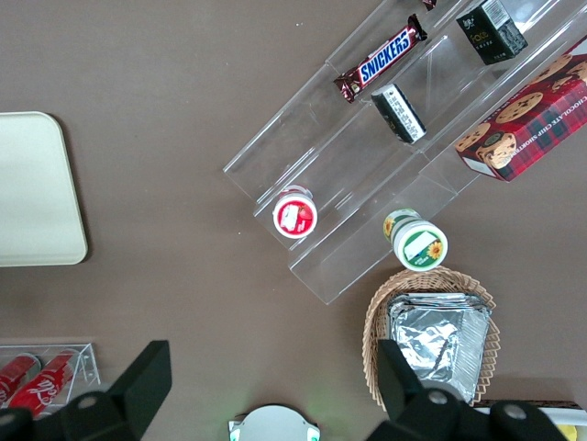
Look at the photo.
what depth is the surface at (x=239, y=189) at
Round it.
about 60 cm
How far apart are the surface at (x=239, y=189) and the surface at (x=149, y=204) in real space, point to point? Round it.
about 15 cm
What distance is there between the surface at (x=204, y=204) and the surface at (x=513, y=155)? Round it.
about 44 cm
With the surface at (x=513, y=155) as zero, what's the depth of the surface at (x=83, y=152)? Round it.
about 21 cm
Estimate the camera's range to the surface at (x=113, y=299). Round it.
about 66 cm
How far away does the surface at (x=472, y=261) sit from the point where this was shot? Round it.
about 63 cm
